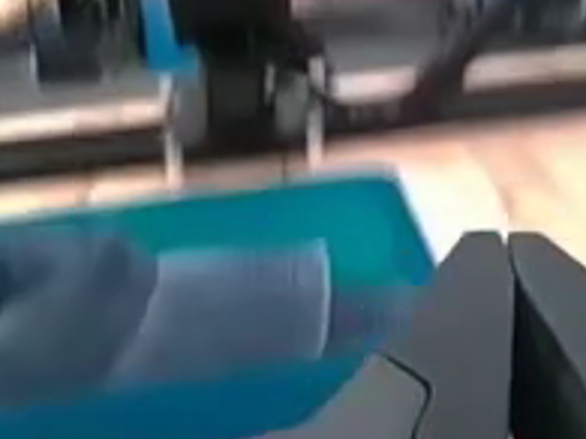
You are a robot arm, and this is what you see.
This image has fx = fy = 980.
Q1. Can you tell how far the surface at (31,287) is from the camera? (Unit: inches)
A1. 17.1

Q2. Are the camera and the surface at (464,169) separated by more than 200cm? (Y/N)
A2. N

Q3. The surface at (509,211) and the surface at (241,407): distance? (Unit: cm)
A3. 31.9

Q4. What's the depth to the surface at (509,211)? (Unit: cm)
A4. 62.9

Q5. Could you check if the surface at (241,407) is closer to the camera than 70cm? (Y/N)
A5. Y

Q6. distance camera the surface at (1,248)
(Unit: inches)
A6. 18.0

